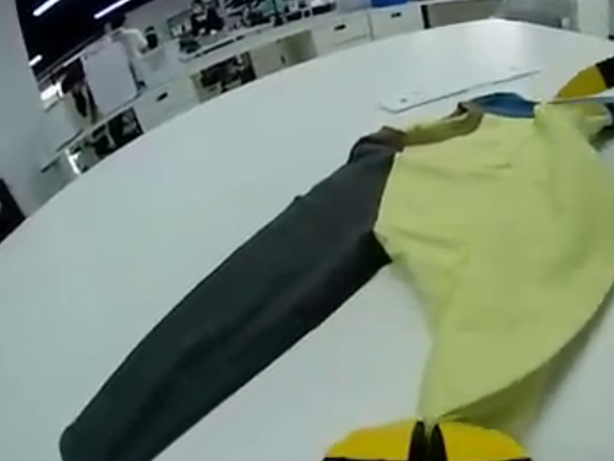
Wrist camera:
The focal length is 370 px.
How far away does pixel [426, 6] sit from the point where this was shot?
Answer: ~223.9 cm.
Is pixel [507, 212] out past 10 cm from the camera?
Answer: Yep.
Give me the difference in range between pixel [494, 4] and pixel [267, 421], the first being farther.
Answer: ~213.0 cm.
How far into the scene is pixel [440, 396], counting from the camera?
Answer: ~13.5 cm.
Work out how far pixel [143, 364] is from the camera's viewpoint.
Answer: ~26.0 cm.
